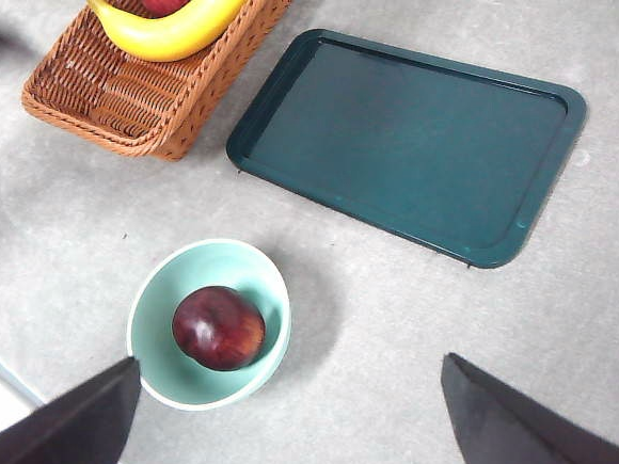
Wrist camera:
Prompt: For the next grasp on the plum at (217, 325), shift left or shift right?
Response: Easy: left.

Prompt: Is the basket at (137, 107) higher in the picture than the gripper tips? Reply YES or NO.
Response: YES.

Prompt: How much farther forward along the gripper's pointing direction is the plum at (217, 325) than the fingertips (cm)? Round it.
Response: 18 centimeters from the fingertips.

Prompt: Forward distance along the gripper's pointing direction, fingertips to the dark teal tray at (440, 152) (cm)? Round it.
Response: 29 centimeters.

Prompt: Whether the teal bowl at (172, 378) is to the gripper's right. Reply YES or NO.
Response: NO

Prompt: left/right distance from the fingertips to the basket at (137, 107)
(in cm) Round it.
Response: Roughly 16 centimeters to the left for the basket at (137, 107).

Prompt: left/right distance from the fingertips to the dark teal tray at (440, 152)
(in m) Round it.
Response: I'd say 0.12 meters to the right.

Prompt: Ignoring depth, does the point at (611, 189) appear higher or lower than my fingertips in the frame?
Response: In the frame, the point at (611, 189) appears higher than the fingertips.

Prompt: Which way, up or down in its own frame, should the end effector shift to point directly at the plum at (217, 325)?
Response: To aim directly at the plum at (217, 325), the end effector must shift, in its own frame, down.

